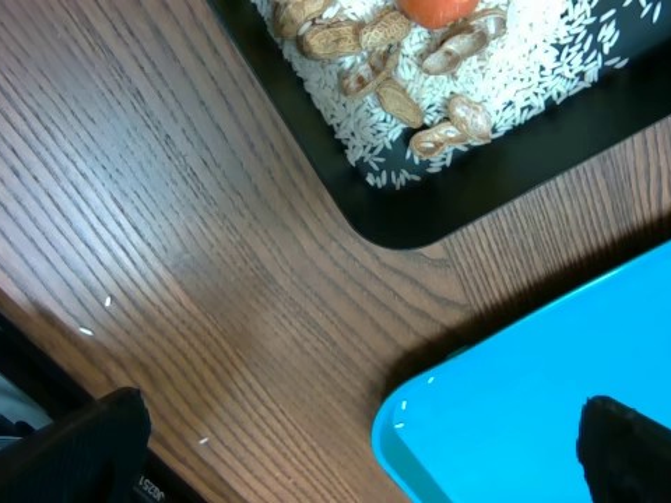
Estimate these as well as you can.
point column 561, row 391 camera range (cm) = 25.7
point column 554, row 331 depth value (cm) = 23.7
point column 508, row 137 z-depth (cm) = 18.6
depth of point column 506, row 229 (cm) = 21.1
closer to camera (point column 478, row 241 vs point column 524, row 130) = point column 524, row 130
